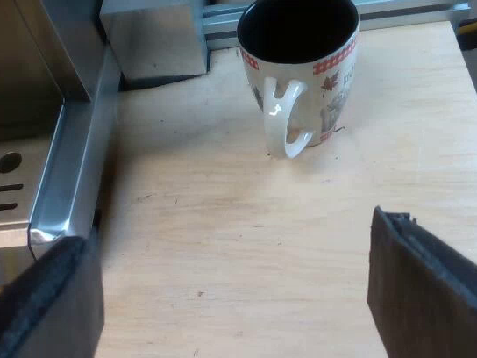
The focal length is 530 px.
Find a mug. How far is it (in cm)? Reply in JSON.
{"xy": [297, 32], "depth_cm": 41.4}
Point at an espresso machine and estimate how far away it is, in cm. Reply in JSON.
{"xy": [26, 70], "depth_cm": 40.7}
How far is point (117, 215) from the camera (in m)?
0.417
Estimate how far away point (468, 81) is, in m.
0.441
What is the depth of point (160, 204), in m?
0.416
